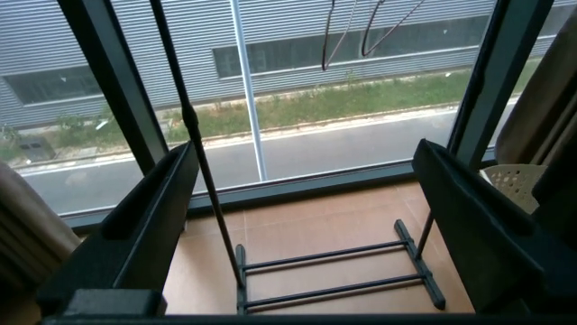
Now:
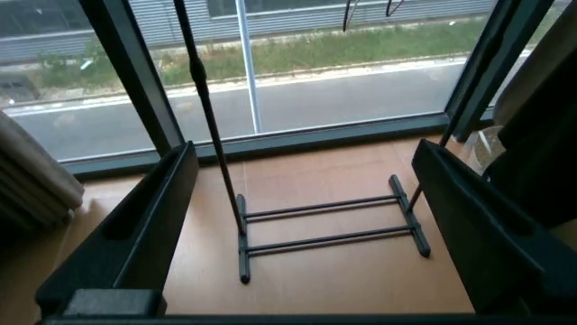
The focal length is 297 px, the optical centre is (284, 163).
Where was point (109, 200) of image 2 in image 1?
hidden
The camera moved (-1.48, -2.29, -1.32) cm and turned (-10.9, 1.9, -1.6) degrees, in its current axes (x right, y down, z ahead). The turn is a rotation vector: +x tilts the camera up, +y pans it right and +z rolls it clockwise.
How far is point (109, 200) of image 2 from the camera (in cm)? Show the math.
In image 1: hidden, so can't triangulate
Estimated depth ≈ 152.4 cm
